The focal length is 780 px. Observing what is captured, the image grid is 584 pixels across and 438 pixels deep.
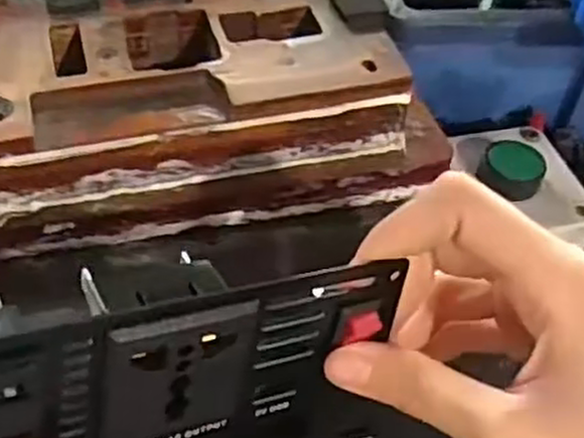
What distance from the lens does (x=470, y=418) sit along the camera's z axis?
21.0 centimetres

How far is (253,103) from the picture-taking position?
30.0 cm

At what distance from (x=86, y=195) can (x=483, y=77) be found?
22.0 cm

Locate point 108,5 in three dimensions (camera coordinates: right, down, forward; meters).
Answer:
(-0.079, -0.091, 0.334)

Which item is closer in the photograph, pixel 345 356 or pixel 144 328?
pixel 144 328

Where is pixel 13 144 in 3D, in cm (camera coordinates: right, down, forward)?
(-10.0, -2.7, 27.9)

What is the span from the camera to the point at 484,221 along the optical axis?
0.693ft

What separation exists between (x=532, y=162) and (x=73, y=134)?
0.201 metres

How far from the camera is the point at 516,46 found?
396mm

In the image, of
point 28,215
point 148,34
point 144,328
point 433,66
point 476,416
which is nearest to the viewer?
point 144,328

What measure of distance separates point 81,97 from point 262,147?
7.3 cm

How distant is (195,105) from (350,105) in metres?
0.061

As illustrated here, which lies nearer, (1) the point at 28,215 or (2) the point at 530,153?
(1) the point at 28,215

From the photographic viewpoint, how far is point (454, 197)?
21.3 centimetres

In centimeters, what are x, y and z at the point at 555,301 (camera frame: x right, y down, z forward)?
(7.0, 2.2, 20.8)

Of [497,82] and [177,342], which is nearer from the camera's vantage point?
[177,342]

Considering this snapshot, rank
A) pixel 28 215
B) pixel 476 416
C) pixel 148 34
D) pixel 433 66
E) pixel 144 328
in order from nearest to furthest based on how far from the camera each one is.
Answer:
pixel 144 328 → pixel 476 416 → pixel 28 215 → pixel 148 34 → pixel 433 66

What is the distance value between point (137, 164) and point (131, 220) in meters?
0.024

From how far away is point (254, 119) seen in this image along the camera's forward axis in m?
0.302

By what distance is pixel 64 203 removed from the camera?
303 mm

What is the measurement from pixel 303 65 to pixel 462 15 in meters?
0.113

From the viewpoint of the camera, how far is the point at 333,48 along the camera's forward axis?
322 millimetres

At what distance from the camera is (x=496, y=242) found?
0.211m
